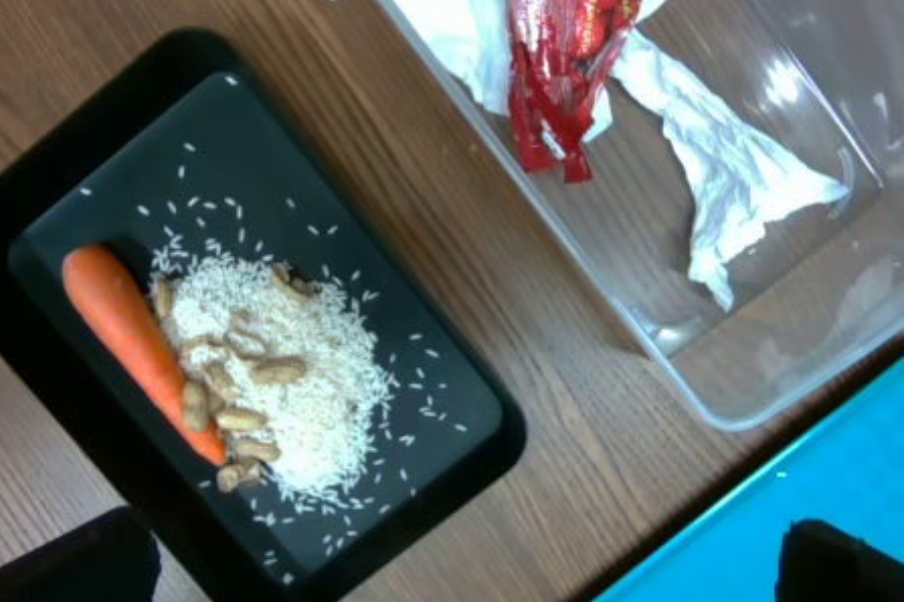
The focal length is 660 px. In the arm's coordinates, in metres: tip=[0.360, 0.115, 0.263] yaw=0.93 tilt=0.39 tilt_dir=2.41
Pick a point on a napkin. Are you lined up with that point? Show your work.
Napkin: at (733, 170)
Spot straight below the gripper: (450, 342)
Offset right in the image ≈ 0.142 m
Offset up in the image ≈ 0.092 m
Image right, in the arm's axes = (cos(yaw), sin(yaw)) = (cos(0.93), sin(0.93)) = (0.598, 0.802)
Image up, in the arm's axes = (-sin(yaw), cos(yaw)) = (-0.802, 0.598)
Move = offset right · image right + offset up · image up = 0.142 · (0.598, 0.802) + 0.092 · (-0.802, 0.598) = (0.011, 0.169) m
Target = tip + move = (0.360, 0.115) + (0.011, 0.169) = (0.371, 0.284) m
Length of the move = √(0.011² + 0.169²) = 0.169 m
Lined up (within 0.02 m)? 0.169 ≥ 0.02, so no
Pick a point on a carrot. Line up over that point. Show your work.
Carrot: at (138, 342)
Spot straight below the gripper: (450, 342)
Offset right in the image ≈ -0.163 m
Offset up in the image ≈ -0.001 m
Image right, in the arm's axes = (cos(yaw), sin(yaw)) = (cos(0.93), sin(0.93)) = (0.598, 0.802)
Image up, in the arm's axes = (-sin(yaw), cos(yaw)) = (-0.802, 0.598)
Move = offset right · image right + offset up · image up = -0.163 · (0.598, 0.802) + (-0.001) · (-0.802, 0.598) = (-0.097, -0.131) m
Target = tip + move = (0.360, 0.115) + (-0.097, -0.131) = (0.263, -0.016) m
Length of the move = √((-0.097)² + (-0.131)²) = 0.163 m
Lined up already (within 0.02 m)? 0.163 ≥ 0.02, so no
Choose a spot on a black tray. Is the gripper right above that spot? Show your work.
Black tray: at (25, 231)
Spot straight below the gripper: (450, 342)
Offset right in the image ≈ -0.232 m
Offset up in the image ≈ 0.057 m
Image right, in the arm's axes = (cos(yaw), sin(yaw)) = (cos(0.93), sin(0.93)) = (0.598, 0.802)
Image up, in the arm's axes = (-sin(yaw), cos(yaw)) = (-0.802, 0.598)
Move = offset right · image right + offset up · image up = -0.232 · (0.598, 0.802) + 0.057 · (-0.802, 0.598) = (-0.184, -0.152) m
Target = tip + move = (0.360, 0.115) + (-0.184, -0.152) = (0.176, -0.037) m
Length of the move = √((-0.184)² + (-0.152)²) = 0.239 m
Lined up (within 0.02 m)? 0.239 ≥ 0.02, so no
